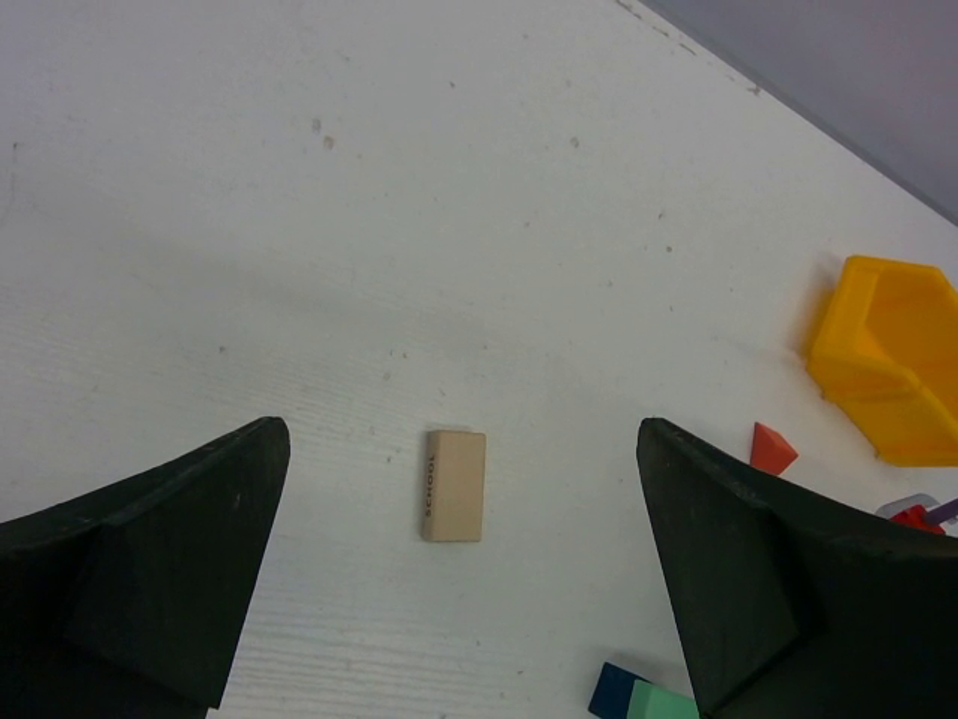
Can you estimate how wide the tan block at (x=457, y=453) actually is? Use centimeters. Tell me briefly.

The physical width of the tan block at (x=457, y=453) comes out to 3.1 centimetres.

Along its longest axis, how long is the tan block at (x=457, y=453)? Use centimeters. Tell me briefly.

In real life, the tan block at (x=457, y=453) is about 5.8 centimetres long.

